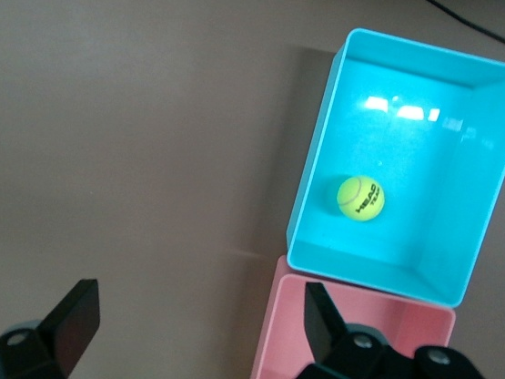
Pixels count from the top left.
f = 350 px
From the lens, the yellow-green tennis ball seen at column 359, row 196 is about 491 mm away.
For alignment with the yellow-green tennis ball seen at column 359, row 196, the direction of travel is right.
